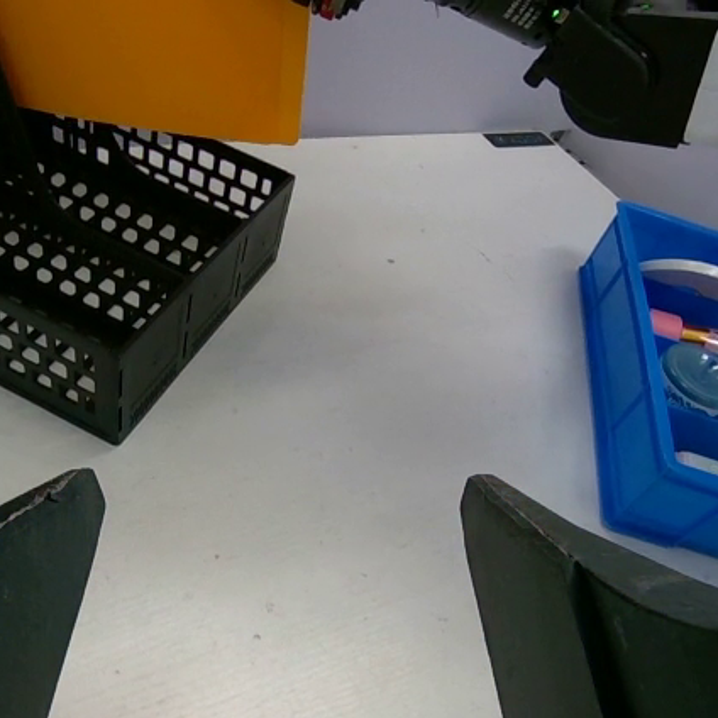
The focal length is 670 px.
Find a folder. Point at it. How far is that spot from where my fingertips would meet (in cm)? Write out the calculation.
Where the fingertips would meet: pixel (278, 488), depth ~ 14.9 cm
Folder: pixel (210, 68), depth ~ 37.7 cm
Ahead = object depth - fingertip depth = 37.7 - 14.9 = 22.8 cm
Right of the fingertips ~ -4.7 cm
Down from the fingertips ~ -21.3 cm
Total distance = sqrt(ahead**2 + right**2 + down**2) = sqrt(22.8**2 + (-4.7)**2 + (-21.3)**2) = 31.6 cm
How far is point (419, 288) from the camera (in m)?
0.631
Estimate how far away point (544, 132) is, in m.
0.940
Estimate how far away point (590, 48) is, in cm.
32.1
